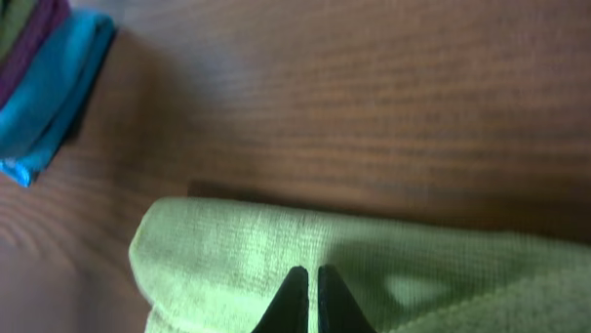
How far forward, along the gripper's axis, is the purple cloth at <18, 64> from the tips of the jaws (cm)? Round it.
18 centimetres.
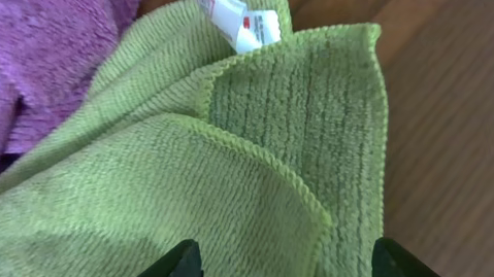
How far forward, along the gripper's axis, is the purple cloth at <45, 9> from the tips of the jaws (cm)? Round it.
6 centimetres.
